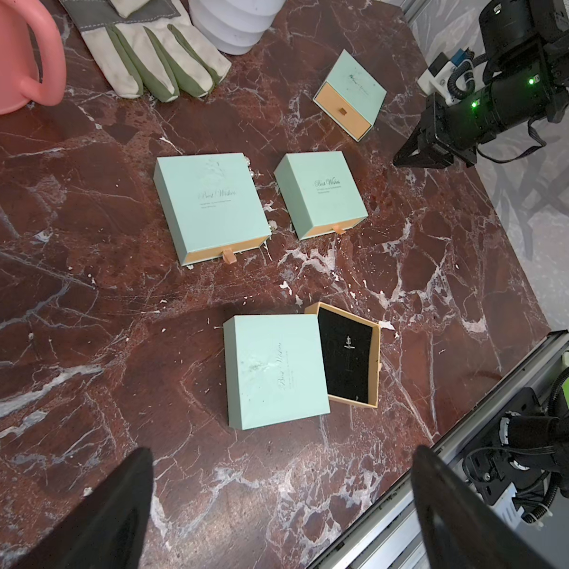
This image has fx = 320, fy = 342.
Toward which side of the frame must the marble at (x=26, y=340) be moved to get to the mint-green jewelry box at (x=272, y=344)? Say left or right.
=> right
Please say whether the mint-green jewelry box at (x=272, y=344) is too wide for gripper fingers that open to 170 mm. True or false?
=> false
